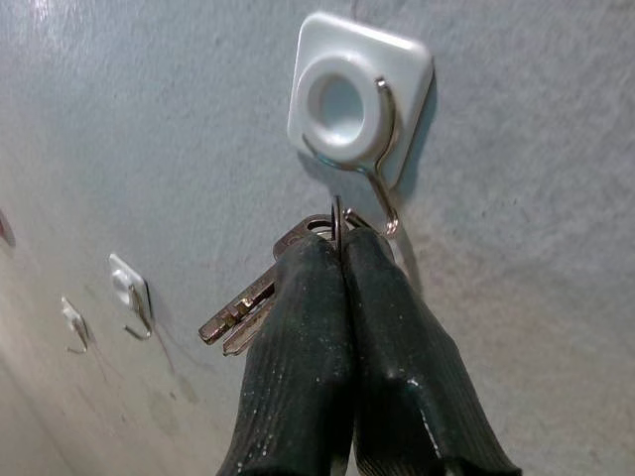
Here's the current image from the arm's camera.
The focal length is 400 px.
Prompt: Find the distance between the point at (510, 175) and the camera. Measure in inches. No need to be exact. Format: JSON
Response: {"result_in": 4}

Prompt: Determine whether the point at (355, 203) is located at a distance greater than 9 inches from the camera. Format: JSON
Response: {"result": false}

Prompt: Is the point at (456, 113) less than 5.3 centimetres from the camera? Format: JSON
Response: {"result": false}

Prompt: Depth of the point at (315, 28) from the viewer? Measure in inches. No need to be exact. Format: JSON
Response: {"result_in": 4}

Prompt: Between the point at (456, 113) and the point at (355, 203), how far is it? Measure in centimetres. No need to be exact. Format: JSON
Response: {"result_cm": 4}

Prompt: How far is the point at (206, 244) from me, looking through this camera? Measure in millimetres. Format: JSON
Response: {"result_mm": 205}

